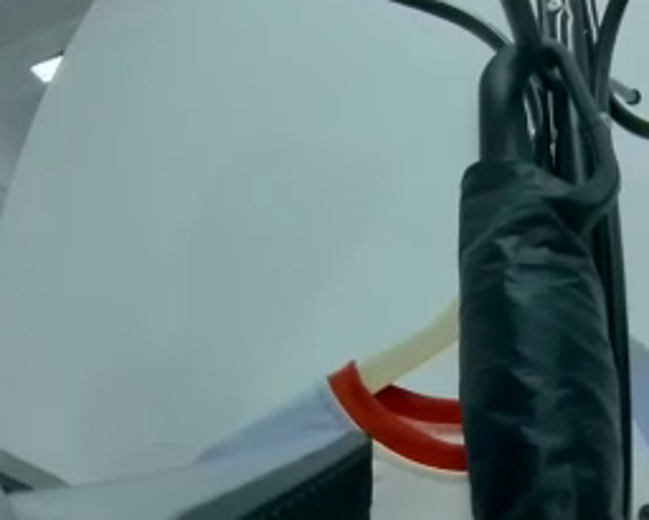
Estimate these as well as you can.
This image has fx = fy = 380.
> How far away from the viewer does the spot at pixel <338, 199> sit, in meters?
0.605 m
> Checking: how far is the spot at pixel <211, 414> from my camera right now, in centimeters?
59.1 cm
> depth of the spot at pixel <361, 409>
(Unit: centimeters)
22.3 cm
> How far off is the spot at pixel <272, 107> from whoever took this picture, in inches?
27.2 in
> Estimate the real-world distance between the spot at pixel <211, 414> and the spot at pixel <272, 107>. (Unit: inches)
19.5 in
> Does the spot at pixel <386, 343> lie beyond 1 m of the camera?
no
